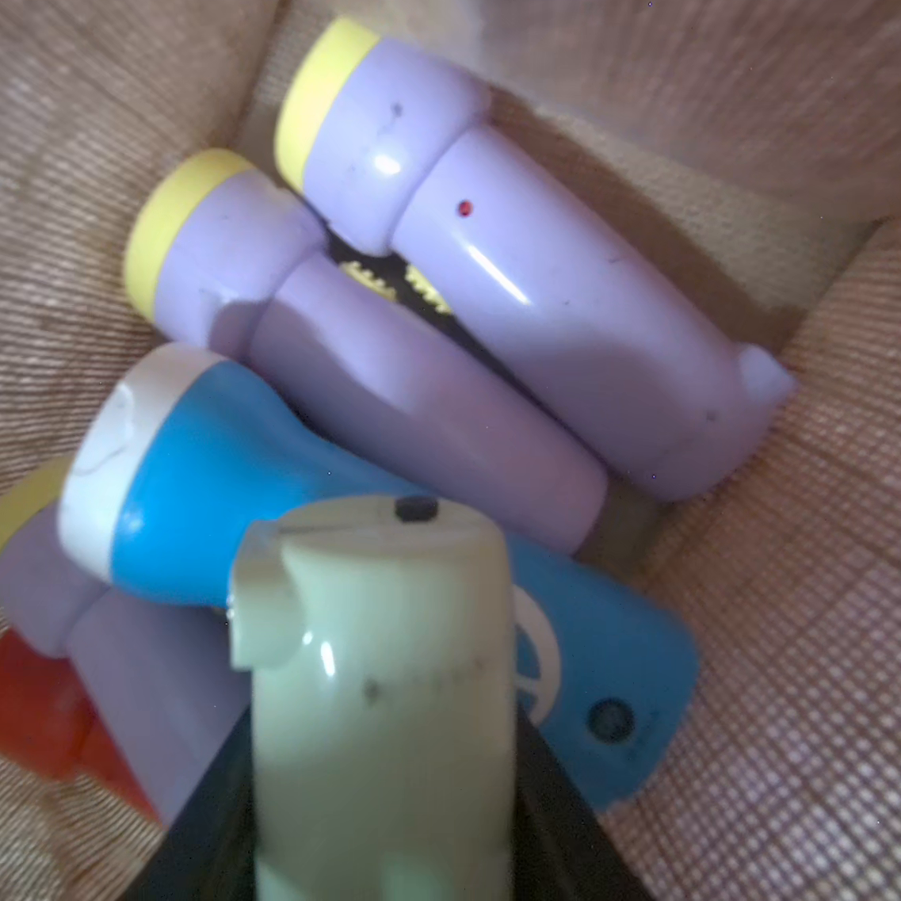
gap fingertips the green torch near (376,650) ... 0.037 m
